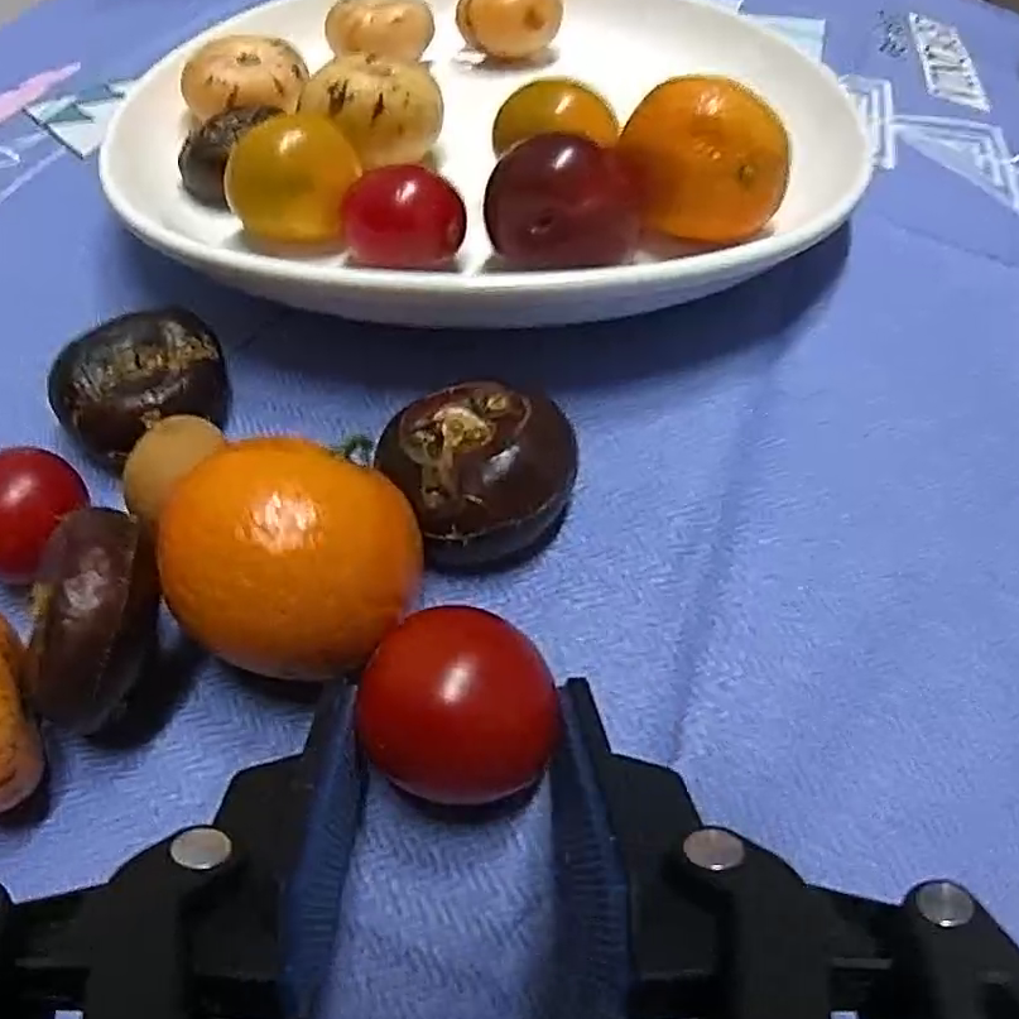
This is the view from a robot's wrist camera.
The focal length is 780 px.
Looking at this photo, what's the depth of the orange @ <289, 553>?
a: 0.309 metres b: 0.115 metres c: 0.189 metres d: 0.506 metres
b
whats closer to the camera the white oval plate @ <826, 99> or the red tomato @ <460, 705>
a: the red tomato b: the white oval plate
a
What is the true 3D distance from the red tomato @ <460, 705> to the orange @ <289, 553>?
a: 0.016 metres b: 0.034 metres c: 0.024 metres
b
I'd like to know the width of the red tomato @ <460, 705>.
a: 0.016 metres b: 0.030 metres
b
